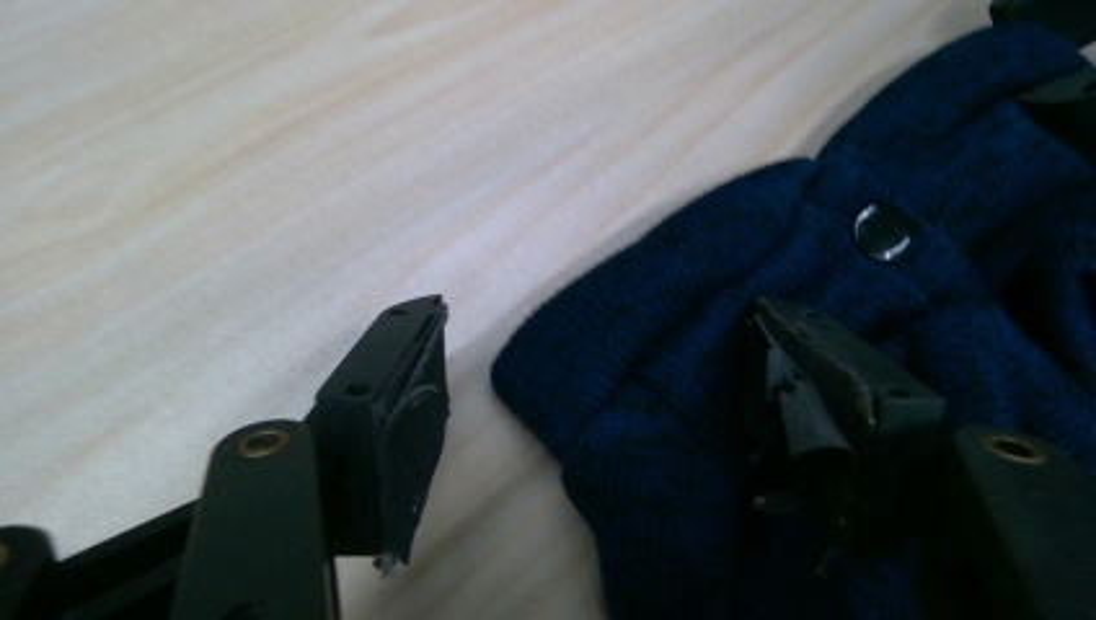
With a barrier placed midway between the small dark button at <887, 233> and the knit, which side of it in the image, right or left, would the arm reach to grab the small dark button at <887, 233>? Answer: Right.
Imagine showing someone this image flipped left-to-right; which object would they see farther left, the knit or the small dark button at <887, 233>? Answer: The small dark button.
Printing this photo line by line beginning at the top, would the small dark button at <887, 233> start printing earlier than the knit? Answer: Yes.
